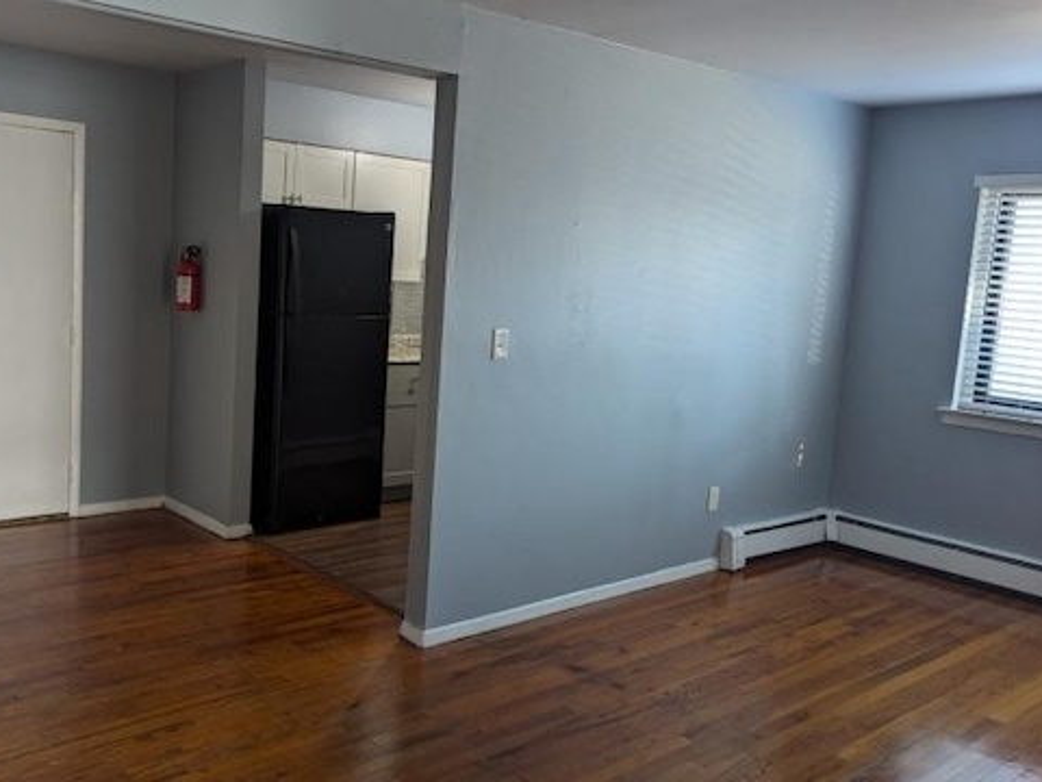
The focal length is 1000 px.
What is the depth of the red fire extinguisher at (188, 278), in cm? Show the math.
Opposite edges: (188, 245), (187, 311)
Real size ≈ 32.7 cm
Size in pixels = √((188 - 187)² + (311 - 245)²) = 66 px
Depth = focal length · real size / size in pixels = 1000 · 32.7 / 66 = 495.5 cm
